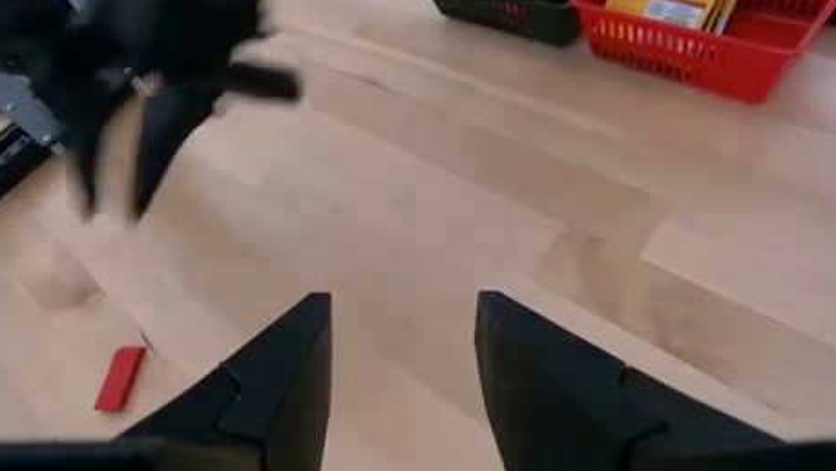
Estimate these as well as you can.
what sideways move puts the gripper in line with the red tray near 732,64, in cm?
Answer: 24.0cm to the right
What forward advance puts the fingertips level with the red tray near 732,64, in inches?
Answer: Approx. 12.0in
